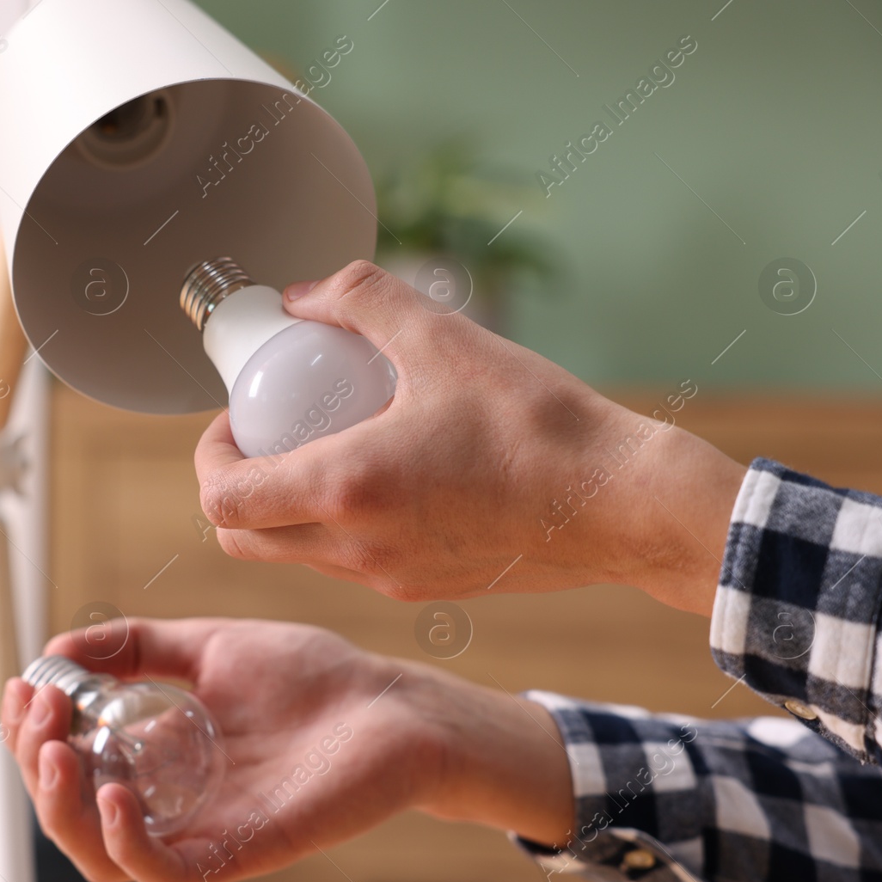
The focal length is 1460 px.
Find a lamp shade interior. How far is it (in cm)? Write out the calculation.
Location: (181, 222)
Edge pixels: (33, 343), (330, 117)
Size in pixels = √((330 - 33)² + (343 - 117)²) = 373 px
True size ≈ 15.0 cm
Distance from the camera = focal length × true size / size in pixels = 1460 × 15.0 / 373 = 58.7 cm
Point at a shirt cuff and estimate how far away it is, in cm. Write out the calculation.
Location: (807, 596)
Edge pixels: (796, 472), (815, 731)
Size in pixels = √((815 - 796)² + (731 - 472)²) = 260 px
True size ≈ 8.6 cm
Distance from the camera = focal length × true size / size in pixels = 1460 × 8.6 / 260 = 48.3 cm
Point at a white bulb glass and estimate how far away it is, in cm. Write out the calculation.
Location: (283, 364)
Edge pixels: (184, 286), (360, 421)
Size in pixels = √((360 - 184)² + (421 - 286)²) = 222 px
True size ≈ 7.6 cm
Distance from the camera = focal length × true size / size in pixels = 1460 × 7.6 / 222 = 50.0 cm
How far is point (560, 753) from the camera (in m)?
0.750
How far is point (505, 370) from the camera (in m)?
0.491
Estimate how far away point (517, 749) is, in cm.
73.9
